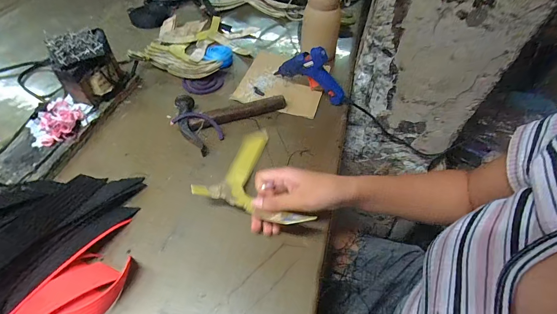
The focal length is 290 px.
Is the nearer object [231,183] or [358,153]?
[231,183]

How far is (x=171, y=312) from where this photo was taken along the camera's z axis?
0.326 meters

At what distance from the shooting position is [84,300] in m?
0.326

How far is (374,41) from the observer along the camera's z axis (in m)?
0.471

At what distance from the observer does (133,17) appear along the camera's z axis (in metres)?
0.727

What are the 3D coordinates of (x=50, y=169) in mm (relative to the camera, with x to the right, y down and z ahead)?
(-338, 18, 433)

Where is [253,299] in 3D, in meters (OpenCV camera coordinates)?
(-0.029, 0.163, 0.336)

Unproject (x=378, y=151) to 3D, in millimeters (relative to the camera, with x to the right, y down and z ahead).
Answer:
(214, -12, 623)

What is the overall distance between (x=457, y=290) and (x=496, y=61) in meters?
0.347

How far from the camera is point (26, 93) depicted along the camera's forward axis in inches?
21.54

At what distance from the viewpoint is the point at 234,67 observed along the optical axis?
61.1 cm

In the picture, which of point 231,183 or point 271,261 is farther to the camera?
point 231,183

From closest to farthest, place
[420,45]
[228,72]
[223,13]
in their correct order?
1. [420,45]
2. [228,72]
3. [223,13]

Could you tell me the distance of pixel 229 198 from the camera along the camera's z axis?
1.238ft

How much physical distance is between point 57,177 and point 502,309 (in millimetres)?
545

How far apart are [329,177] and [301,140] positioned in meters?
0.131

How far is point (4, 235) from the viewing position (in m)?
0.310

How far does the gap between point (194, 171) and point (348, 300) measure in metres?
0.315

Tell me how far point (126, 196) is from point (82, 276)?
11.0 centimetres

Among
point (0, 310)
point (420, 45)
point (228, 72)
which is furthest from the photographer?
point (228, 72)

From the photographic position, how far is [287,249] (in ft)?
1.227

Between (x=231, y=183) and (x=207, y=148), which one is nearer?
(x=231, y=183)

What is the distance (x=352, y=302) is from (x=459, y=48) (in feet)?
1.351
